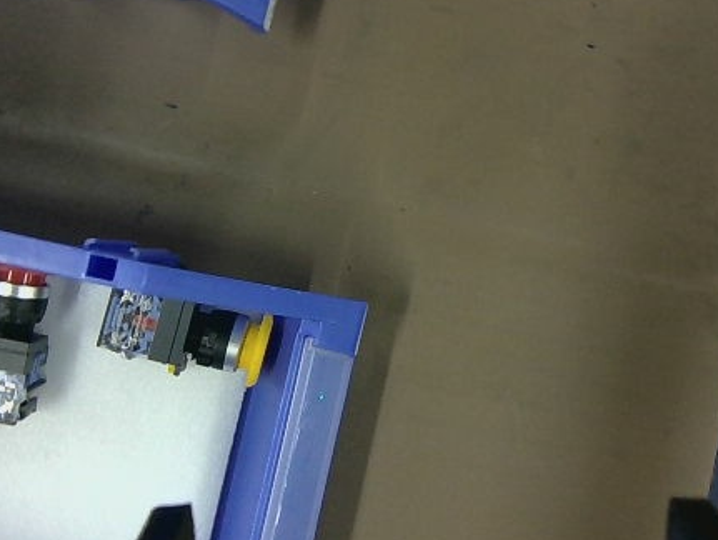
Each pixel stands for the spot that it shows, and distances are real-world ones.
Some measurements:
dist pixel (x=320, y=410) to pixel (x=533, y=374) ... 16 centimeters
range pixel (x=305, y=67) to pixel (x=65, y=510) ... 27 centimeters
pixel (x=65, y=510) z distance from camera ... 42 centimeters
